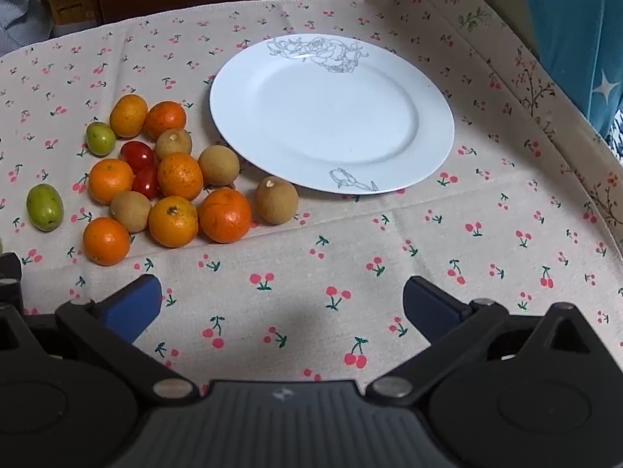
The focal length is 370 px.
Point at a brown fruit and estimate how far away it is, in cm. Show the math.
Location: (277, 196)
Edges: (255, 192), (296, 209)
Size in pixels = sqrt((296 - 255)^2 + (209 - 192)^2) = 44 px
Real size ≈ 2.8 cm
Depth = focal length * real size / size in pixels = 370 * 2.8 / 44 = 23.5 cm
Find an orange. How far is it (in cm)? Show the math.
Location: (174, 216)
Edges: (173, 196), (173, 247)
Size in pixels = 247 - 196 = 51 px
Real size ≈ 3.1 cm
Depth = focal length * real size / size in pixels = 370 * 3.1 / 51 = 22.5 cm
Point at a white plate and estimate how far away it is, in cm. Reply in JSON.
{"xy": [327, 112], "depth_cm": 30.7}
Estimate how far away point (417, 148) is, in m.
0.278
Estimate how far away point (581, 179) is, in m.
0.243
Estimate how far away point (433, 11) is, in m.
0.375
